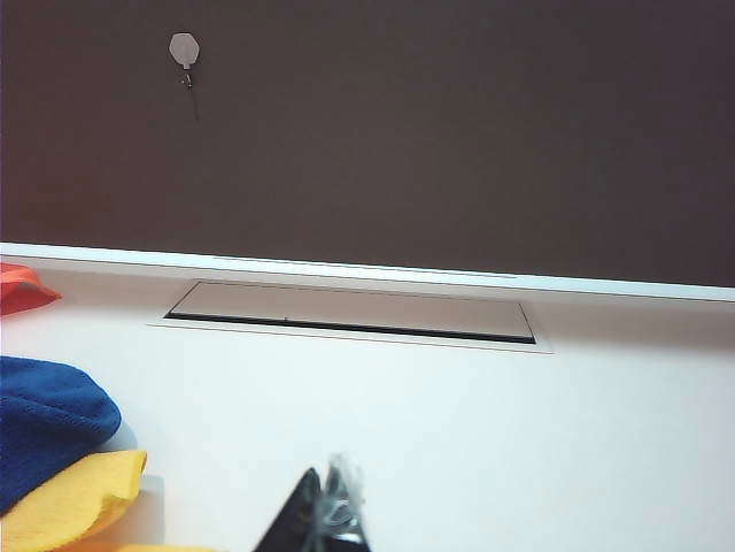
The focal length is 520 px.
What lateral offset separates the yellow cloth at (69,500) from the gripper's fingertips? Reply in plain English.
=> To be in line with the yellow cloth at (69,500), the fingertips should slide 15.0 cm left.
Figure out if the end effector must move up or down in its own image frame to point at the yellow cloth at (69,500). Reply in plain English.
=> Judging by the wrist camera, the tool tip reaches alignment with the yellow cloth at (69,500) by moving down.
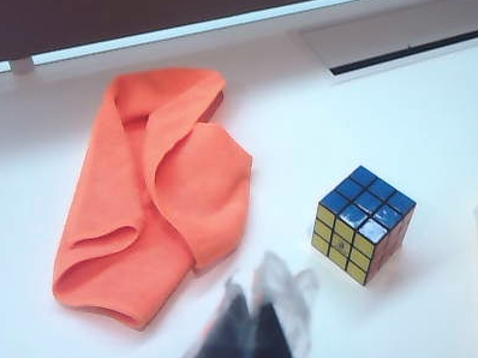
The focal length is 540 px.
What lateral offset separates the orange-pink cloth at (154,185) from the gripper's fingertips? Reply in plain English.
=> To be in line with the orange-pink cloth at (154,185), the fingertips should slide 11.5 cm left.
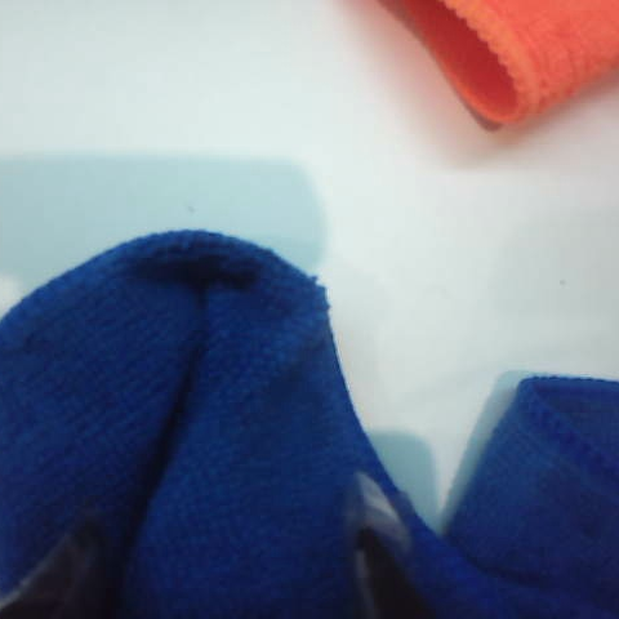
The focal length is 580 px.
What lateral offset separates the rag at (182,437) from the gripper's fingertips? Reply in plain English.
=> To be in line with the rag at (182,437), the fingertips should slide 0.9 cm left.
